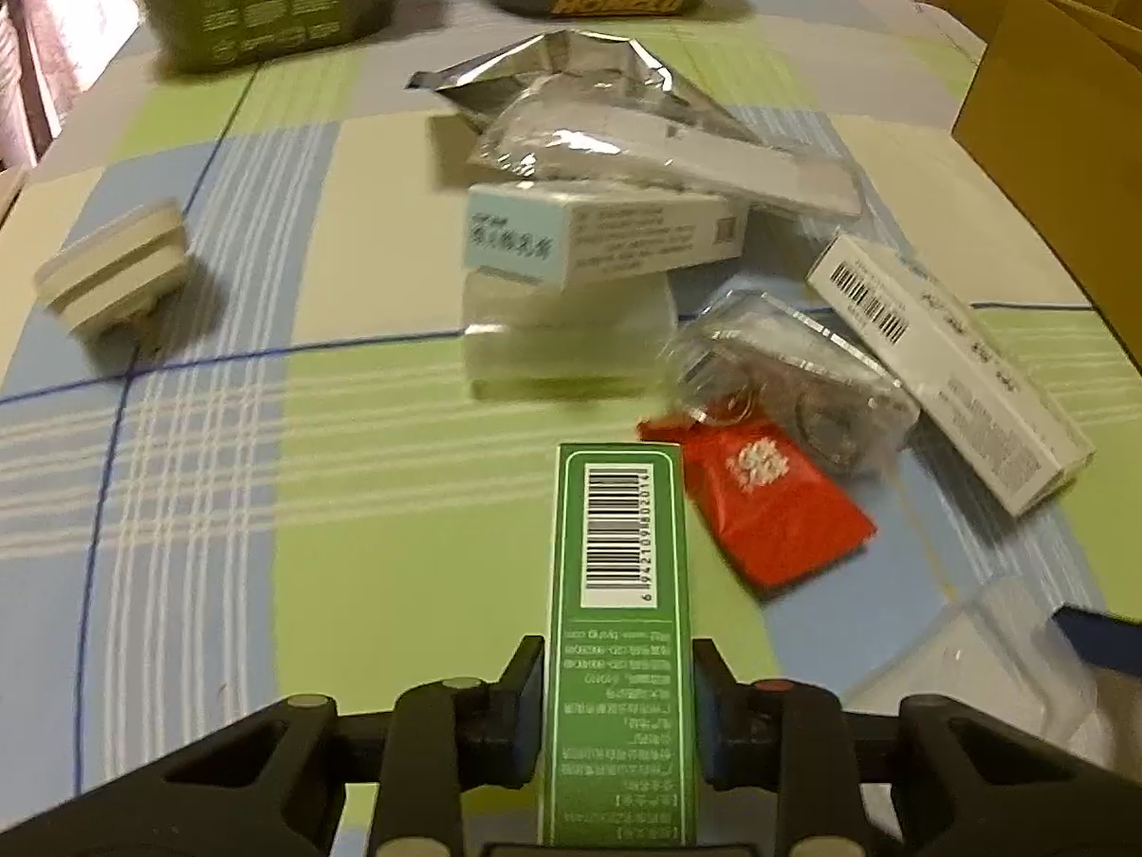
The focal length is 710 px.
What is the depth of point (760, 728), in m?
0.10
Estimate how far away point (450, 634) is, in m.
0.20
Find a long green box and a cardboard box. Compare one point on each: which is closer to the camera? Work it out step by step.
Long green box: pixel (617, 770), depth ≈ 12.0 cm
Cardboard box: pixel (1102, 153), depth ≈ 28.7 cm
Compare the depths: 12.0 < 28.7
Closer to the camera: long green box
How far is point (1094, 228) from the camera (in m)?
0.31
